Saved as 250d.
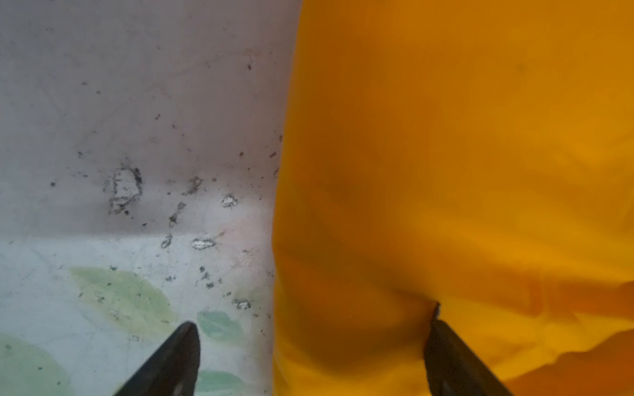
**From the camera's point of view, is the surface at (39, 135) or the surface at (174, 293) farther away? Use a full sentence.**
In this photo, of the surface at (174, 293) and the surface at (39, 135), the more distant one is the surface at (174, 293).

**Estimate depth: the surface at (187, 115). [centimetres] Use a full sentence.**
The depth of the surface at (187, 115) is 10.7 centimetres.

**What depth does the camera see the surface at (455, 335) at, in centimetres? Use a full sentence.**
From the viewpoint of this photo, the surface at (455, 335) is 8.9 centimetres away.

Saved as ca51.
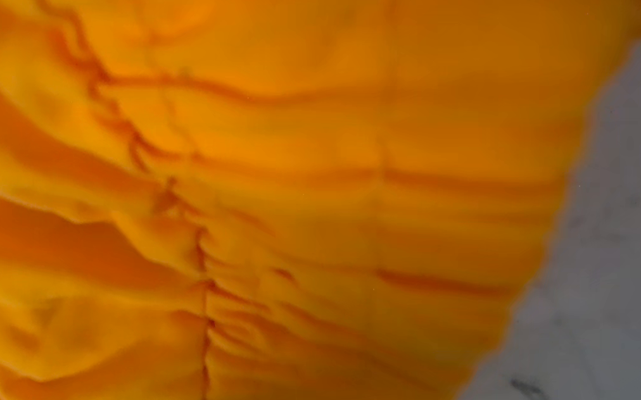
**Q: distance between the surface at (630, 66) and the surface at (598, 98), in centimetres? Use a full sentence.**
The real-world distance between the surface at (630, 66) and the surface at (598, 98) is approximately 0.5 centimetres.

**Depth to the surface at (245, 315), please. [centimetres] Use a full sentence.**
The distance between the lens and the surface at (245, 315) is 8.2 centimetres.

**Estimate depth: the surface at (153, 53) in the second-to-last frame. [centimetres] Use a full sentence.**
Measured from the camera, the surface at (153, 53) in the second-to-last frame is 9.8 centimetres away.

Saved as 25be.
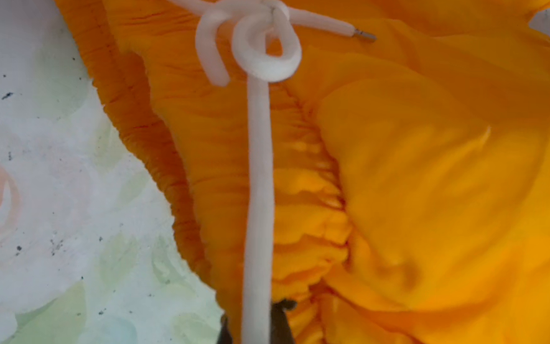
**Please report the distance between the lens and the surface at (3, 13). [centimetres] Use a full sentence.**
Relative to the camera, the surface at (3, 13) sits at a depth of 18.7 centimetres.

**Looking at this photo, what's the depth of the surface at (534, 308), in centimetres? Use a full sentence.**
The camera's distance to the surface at (534, 308) comes out to 13.4 centimetres.

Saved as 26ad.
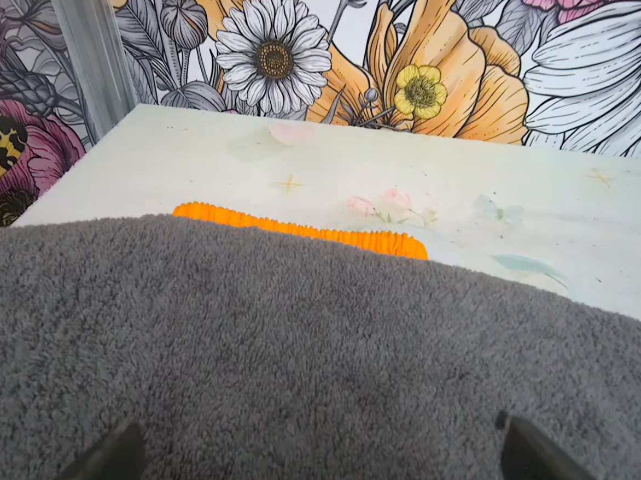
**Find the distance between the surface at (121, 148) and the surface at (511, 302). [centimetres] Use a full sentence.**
A straight line from the surface at (121, 148) to the surface at (511, 302) would be 36.8 centimetres long.

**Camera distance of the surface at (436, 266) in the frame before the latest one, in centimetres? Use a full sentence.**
By my estimate, the surface at (436, 266) in the frame before the latest one is 11.2 centimetres from the camera.

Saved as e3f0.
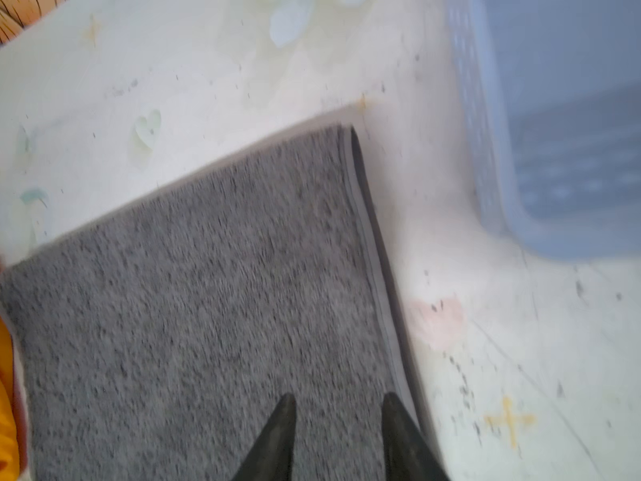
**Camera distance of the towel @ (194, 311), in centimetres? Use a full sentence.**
The camera is separated from the towel @ (194, 311) by 22.5 centimetres.

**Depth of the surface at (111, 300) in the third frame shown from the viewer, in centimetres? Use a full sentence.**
The camera sees the surface at (111, 300) in the third frame shown at a depth of 24.0 centimetres.

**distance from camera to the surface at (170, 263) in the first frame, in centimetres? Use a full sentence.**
The depth of the surface at (170, 263) in the first frame is 12.7 centimetres.

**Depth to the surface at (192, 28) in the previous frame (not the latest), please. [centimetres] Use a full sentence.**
The scene depth at the surface at (192, 28) in the previous frame (not the latest) is 39.8 centimetres.

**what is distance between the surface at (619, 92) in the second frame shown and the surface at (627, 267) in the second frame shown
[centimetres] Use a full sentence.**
The actual distance between the surface at (619, 92) in the second frame shown and the surface at (627, 267) in the second frame shown is close to 2.8 centimetres.

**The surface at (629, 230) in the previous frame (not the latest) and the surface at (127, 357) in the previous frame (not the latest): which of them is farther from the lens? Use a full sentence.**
Between the surface at (629, 230) in the previous frame (not the latest) and the surface at (127, 357) in the previous frame (not the latest), the one lying at greater depth is the surface at (629, 230) in the previous frame (not the latest).

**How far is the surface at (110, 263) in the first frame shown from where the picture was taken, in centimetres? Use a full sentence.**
The camera's distance to the surface at (110, 263) in the first frame shown comes out to 12.3 centimetres.

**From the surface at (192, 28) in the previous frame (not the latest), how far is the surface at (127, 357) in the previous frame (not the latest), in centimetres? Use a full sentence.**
Measured point to point, the surface at (192, 28) in the previous frame (not the latest) and the surface at (127, 357) in the previous frame (not the latest) are 36.6 centimetres apart.

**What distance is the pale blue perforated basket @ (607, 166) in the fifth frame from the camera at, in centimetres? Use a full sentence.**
The pale blue perforated basket @ (607, 166) in the fifth frame appears at a camera distance of 13.6 centimetres.

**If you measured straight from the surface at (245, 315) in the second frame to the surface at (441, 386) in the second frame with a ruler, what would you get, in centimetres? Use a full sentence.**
distance from the surface at (245, 315) in the second frame to the surface at (441, 386) in the second frame is roughly 4.3 centimetres

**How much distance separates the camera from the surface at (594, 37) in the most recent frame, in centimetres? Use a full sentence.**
The estimated depth of the surface at (594, 37) in the most recent frame from the camera is 14.2 centimetres.

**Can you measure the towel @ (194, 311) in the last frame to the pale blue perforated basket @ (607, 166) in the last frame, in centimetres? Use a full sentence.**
Measured in 3D, the distance from the towel @ (194, 311) in the last frame to the pale blue perforated basket @ (607, 166) in the last frame is 28.6 centimetres.

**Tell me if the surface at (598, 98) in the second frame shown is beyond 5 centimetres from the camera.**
yes

